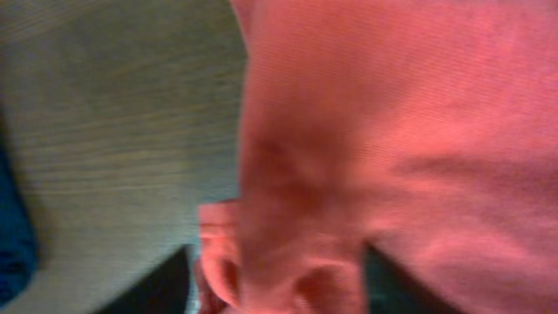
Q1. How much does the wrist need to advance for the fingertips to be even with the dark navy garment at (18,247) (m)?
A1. 0.087 metres more.

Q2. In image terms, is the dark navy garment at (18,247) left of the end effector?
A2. Yes.

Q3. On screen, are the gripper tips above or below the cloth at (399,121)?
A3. The gripper tips appear below the cloth at (399,121) in the image.

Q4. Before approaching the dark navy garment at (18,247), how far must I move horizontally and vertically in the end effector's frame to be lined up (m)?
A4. Move the gripper 0.194 metres left and 0.079 metres down.

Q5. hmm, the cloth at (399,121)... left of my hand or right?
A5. Hmm, right.

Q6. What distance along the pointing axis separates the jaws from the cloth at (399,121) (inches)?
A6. 0.7 inches forward.

